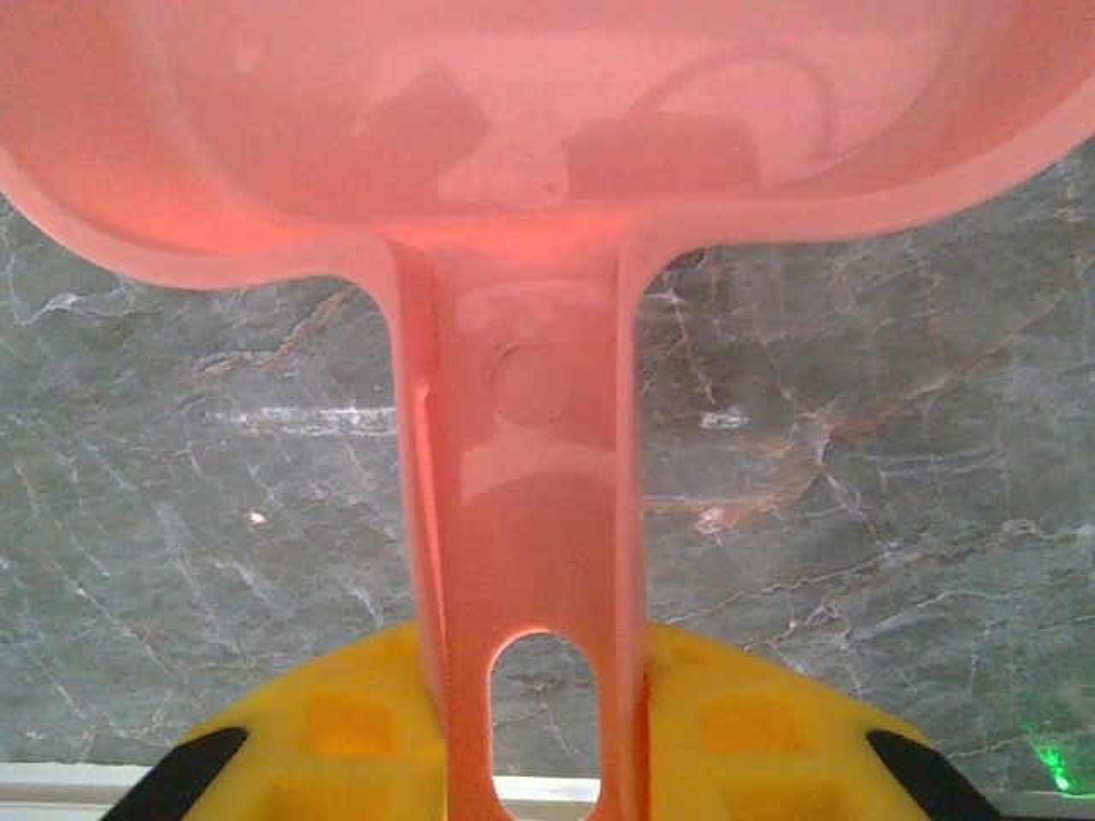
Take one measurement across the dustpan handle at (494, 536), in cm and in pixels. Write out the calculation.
True size ≈ 2.5 cm
Edge pixels: (410, 540), (641, 530)
Apparent size = sqrt((641 - 410)^2 + (540 - 530)^2) = 231 px
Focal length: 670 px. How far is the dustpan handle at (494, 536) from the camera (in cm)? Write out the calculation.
Depth = focal length * true size / apparent size = 670 * 2.5 / 231 = 7.3 cm
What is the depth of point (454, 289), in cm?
7.3
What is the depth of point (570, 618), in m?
0.078
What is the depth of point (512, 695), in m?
0.158
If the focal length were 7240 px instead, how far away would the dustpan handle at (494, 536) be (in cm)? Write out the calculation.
Depth = focal length * true size / apparent size = 7240 * 2.5 / 231 = 78.4 cm
